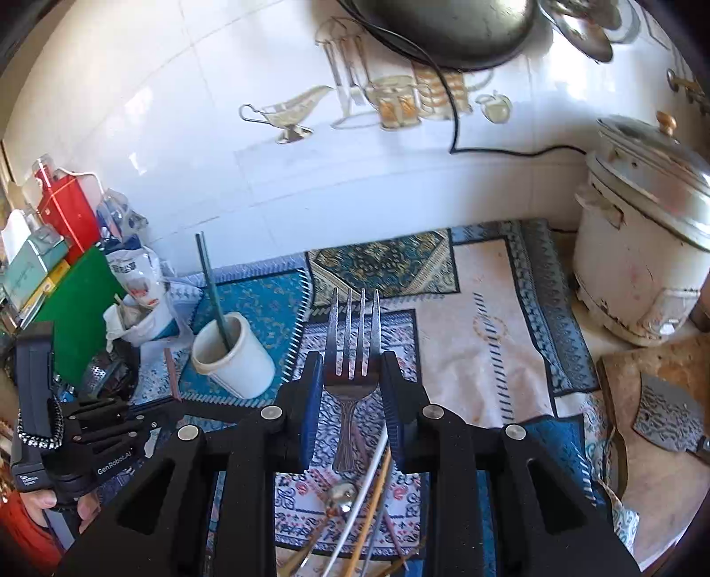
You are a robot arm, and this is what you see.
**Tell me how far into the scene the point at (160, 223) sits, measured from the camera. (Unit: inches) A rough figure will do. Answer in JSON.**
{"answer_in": 17}

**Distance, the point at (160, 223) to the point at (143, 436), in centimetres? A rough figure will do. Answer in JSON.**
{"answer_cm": 44}

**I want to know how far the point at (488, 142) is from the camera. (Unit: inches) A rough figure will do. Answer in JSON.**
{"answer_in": 12}

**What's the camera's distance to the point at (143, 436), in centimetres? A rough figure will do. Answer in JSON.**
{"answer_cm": 14}

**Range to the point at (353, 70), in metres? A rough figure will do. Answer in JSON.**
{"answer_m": 0.26}

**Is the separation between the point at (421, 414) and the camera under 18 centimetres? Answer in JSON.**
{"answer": true}

